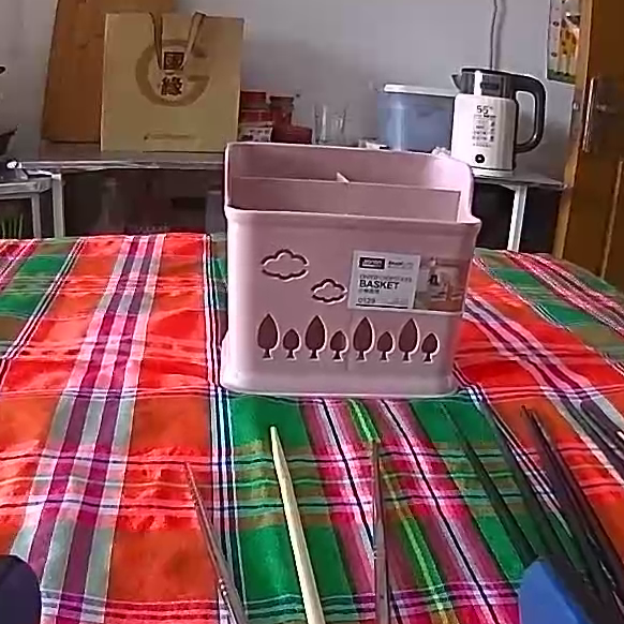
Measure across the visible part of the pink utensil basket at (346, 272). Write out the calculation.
True size ≈ 13.7 cm
Edge pixels: (228, 270), (467, 274)
Size in pixels = √((467 − 228)² + (274 − 270)²) = 239 px
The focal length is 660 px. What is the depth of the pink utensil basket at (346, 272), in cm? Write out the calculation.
Distance from the camera = focal length × true size ÷ size in pixels = 660 × 13.7 ÷ 239 = 37.8 cm
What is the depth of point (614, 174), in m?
1.397
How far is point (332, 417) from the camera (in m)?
0.369
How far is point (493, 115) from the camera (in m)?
1.281
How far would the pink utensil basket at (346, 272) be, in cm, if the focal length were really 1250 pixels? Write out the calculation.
Distance from the camera = focal length × true size ÷ size in pixels = 1250 × 13.7 ÷ 239 = 71.7 cm
